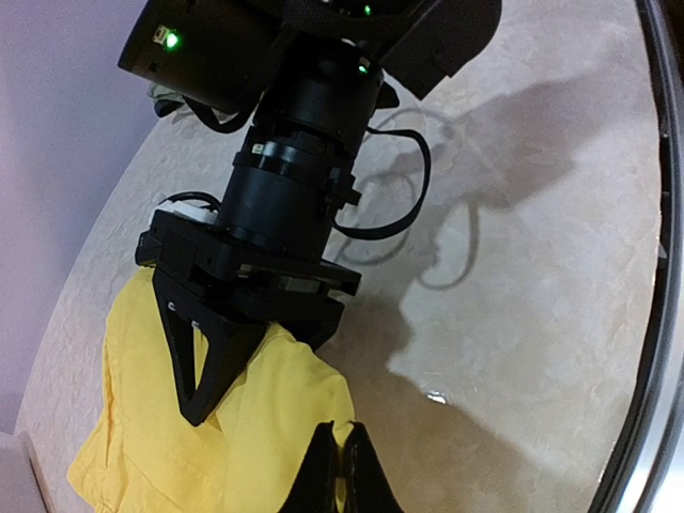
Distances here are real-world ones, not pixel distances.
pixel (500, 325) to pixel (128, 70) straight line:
211 millimetres
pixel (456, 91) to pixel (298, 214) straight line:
194 millimetres
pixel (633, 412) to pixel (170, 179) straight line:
509 millimetres
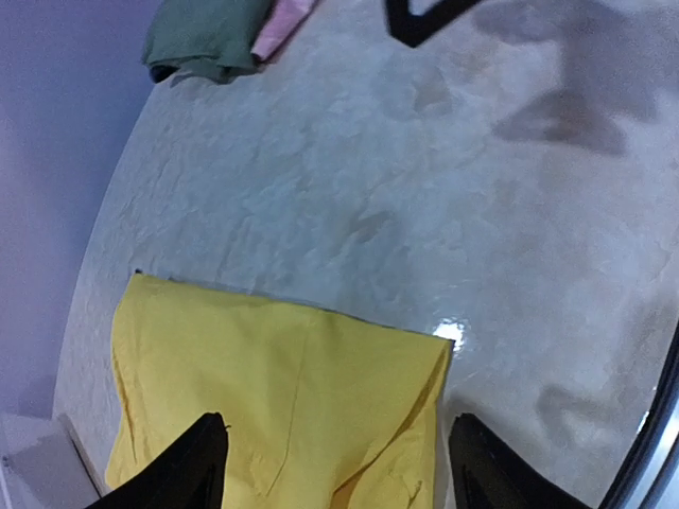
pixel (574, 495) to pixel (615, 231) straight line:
144 millimetres
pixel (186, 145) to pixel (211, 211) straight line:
125 millimetres
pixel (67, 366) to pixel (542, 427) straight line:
664 millimetres
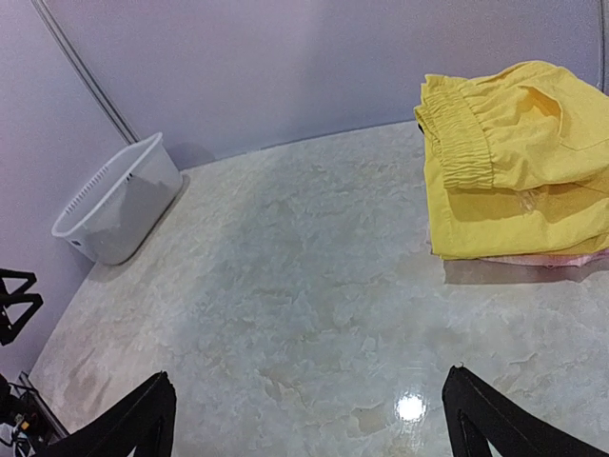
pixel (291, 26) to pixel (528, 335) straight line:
597 millimetres
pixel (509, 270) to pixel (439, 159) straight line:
143 millimetres
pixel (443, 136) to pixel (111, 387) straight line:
574 millimetres
